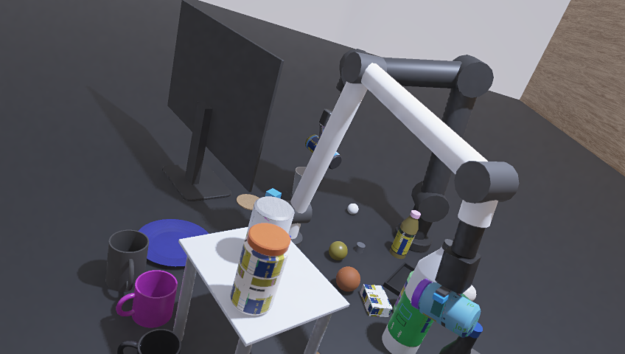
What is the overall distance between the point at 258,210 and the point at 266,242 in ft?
0.422

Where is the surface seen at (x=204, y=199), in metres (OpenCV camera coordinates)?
(-0.346, 0.072, 1.359)

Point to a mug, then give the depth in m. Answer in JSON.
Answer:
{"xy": [149, 306], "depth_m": 0.858}

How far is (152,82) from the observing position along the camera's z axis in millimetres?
2183

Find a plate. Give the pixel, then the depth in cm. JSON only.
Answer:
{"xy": [168, 240], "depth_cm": 113.5}

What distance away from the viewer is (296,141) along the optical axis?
202.4 cm

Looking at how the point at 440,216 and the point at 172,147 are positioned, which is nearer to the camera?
the point at 440,216

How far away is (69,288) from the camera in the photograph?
3.004ft

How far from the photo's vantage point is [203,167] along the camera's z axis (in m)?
1.529

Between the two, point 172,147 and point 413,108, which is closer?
point 413,108

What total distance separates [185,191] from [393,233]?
0.724 meters

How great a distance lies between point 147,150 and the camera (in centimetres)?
154.5

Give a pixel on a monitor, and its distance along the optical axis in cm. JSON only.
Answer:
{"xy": [224, 101], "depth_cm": 124.8}

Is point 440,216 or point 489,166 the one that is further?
point 440,216

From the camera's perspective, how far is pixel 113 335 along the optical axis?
33.28 inches

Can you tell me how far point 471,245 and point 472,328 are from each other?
156 millimetres

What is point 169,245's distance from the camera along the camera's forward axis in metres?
1.121

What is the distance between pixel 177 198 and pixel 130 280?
18.04 inches

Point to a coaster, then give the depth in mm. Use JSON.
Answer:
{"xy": [247, 200], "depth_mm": 1422}

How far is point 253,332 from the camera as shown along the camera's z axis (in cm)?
63.9

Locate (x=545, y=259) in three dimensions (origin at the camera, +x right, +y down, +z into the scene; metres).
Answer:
(0.913, 0.323, 1.668)
